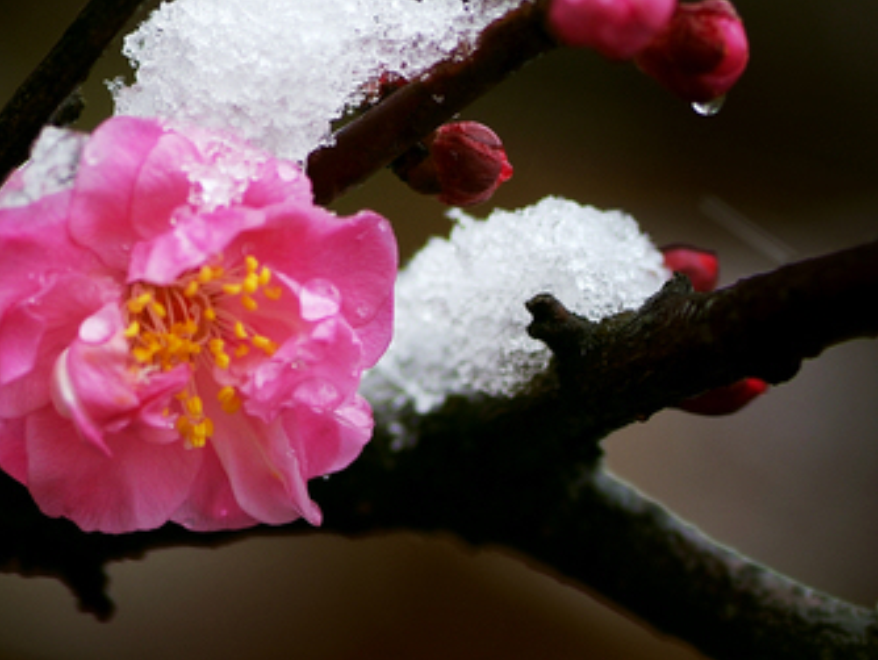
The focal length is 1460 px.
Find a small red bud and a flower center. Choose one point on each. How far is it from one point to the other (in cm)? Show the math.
Small red bud: pixel (456, 164), depth ≈ 9.0 cm
Flower center: pixel (201, 335), depth ≈ 9.3 cm
Offset across the image ≈ 1.9 cm
Depth offset = 9.3 − 9.0 = 0.3 cm
Distance = √(offset across the image² + depth offset²) = √(1.9² + 0.3²) = 1.9 cm
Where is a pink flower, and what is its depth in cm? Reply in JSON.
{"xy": [169, 332], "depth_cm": 9.2}
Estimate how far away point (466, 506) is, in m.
0.12
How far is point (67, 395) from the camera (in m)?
0.08
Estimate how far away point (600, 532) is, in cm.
11.5
